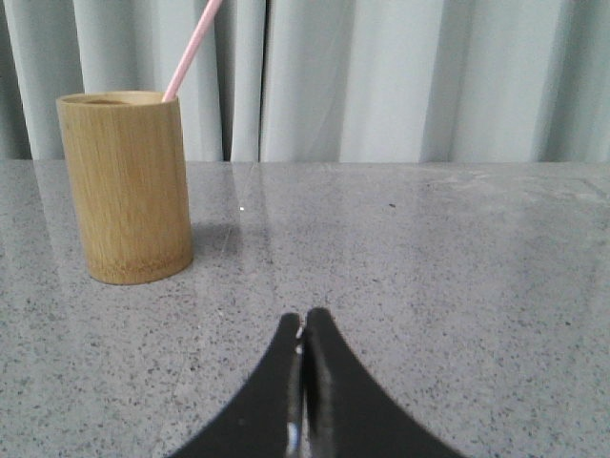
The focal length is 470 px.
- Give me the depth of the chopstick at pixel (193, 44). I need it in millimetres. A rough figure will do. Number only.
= 332
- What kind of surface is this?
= It is a speckled grey, stone-like surface.
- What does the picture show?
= A bamboo cup with a pale pink stick in it stands on a speckled grey surface in front of a pale curtain-like backdrop, with dark gripper fingers at the bottom edge.
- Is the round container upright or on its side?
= The container is standing upright.
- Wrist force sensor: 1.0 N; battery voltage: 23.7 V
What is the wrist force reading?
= The wrist force sensor reads 1.0 N.
